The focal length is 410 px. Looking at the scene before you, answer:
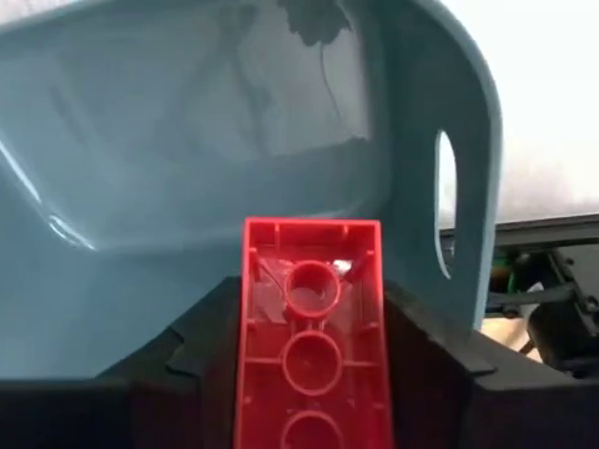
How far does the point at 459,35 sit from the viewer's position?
81 mm

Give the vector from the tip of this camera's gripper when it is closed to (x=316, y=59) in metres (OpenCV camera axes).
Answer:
(0.007, -0.100, 0.093)

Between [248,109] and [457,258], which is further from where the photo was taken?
[248,109]

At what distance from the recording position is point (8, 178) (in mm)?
250

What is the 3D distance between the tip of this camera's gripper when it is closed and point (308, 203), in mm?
151

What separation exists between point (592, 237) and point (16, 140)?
0.351 m

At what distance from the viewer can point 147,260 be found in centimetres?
28.6

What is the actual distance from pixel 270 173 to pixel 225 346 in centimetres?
17.9

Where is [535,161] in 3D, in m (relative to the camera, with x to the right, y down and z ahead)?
(0.131, -0.035, 0.237)

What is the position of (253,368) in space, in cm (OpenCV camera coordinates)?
(-0.9, 2.9, 8.1)

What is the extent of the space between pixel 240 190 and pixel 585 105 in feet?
0.617

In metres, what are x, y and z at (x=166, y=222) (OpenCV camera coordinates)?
(-0.092, -0.001, 0.276)

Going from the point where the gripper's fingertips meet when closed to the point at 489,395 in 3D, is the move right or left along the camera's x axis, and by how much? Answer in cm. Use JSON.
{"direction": "right", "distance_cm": 2.4}

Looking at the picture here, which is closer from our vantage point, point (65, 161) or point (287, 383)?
point (287, 383)

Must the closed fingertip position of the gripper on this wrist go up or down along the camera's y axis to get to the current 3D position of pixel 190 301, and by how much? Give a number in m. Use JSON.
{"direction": "down", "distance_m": 0.031}

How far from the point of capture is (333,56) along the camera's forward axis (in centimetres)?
20.1

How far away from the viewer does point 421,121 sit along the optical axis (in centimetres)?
16.5

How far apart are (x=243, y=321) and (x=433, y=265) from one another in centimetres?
11.4

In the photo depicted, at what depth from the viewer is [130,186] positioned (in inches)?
10.18

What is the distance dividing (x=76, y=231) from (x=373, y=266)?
26.7cm

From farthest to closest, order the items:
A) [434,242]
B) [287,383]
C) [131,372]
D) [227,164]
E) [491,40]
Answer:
1. [227,164]
2. [491,40]
3. [434,242]
4. [287,383]
5. [131,372]

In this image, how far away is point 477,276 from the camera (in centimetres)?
12.9

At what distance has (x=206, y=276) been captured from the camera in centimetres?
26.8

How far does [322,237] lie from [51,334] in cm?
25.0

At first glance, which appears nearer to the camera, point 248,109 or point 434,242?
point 434,242

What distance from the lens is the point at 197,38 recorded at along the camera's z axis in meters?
0.198

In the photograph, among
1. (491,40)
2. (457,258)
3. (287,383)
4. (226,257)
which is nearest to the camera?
(287,383)
